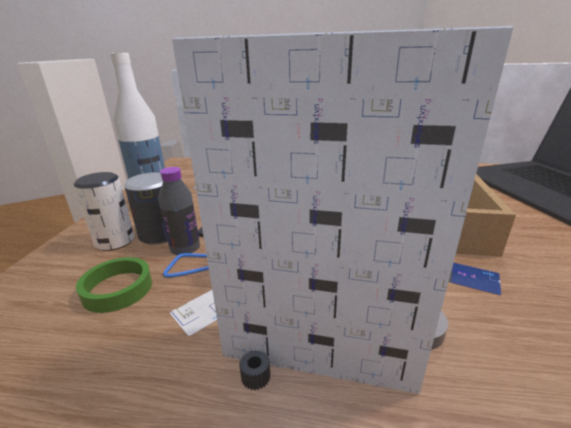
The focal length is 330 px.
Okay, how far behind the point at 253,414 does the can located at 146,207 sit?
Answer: Approximately 23.2 cm.
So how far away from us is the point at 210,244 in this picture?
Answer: Approximately 29.6 cm.
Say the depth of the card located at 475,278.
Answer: Approximately 47.2 cm.
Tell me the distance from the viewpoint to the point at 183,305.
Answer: Approximately 43.7 cm.
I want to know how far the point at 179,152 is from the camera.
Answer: Approximately 260.9 cm.
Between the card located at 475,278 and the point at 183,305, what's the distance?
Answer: Approximately 41.2 cm.
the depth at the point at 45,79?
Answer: Approximately 126.2 cm.
